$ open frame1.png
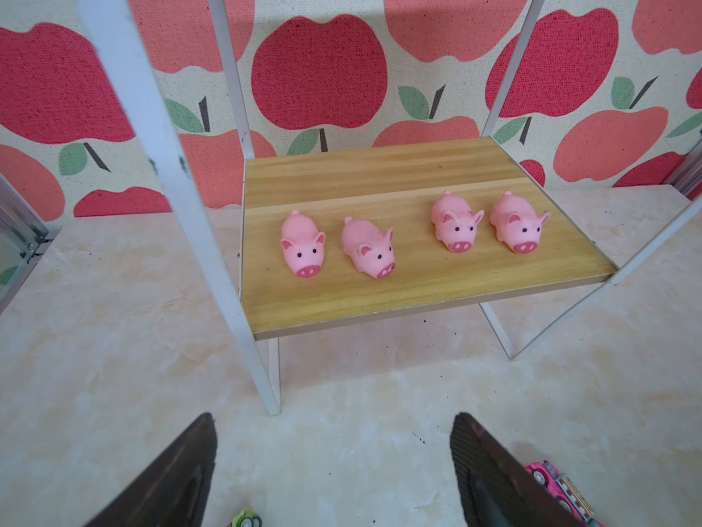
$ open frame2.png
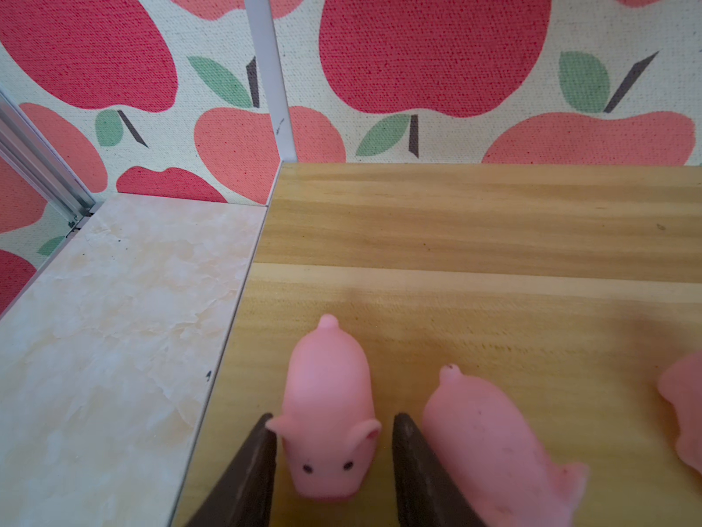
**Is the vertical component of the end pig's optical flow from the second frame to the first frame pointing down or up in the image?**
up

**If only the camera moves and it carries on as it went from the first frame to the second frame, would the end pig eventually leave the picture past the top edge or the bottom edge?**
the bottom edge

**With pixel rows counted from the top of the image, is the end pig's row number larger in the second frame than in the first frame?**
yes

